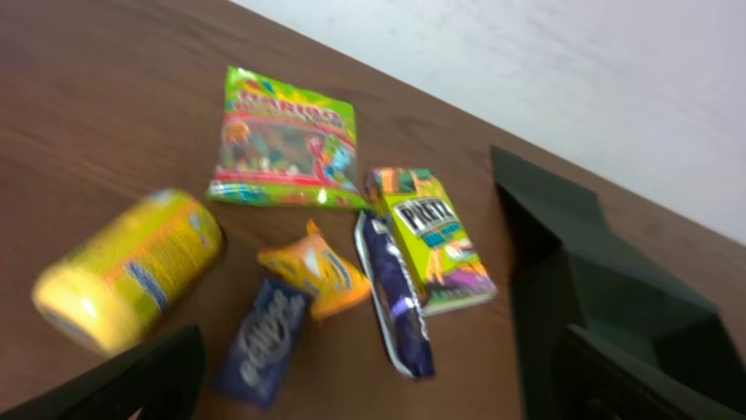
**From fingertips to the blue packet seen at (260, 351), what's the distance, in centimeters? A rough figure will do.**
17

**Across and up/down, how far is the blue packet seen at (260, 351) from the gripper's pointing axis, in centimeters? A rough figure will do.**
left by 7, down by 11

